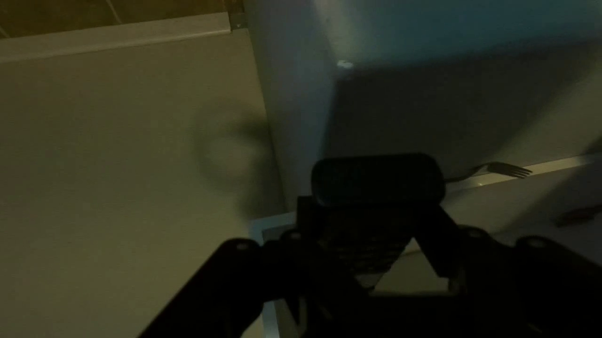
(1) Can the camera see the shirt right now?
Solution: no
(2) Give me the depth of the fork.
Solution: approximately 15.3in
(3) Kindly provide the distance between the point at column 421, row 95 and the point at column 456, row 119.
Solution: approximately 2.4in
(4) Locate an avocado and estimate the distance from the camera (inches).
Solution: no avocado in this image
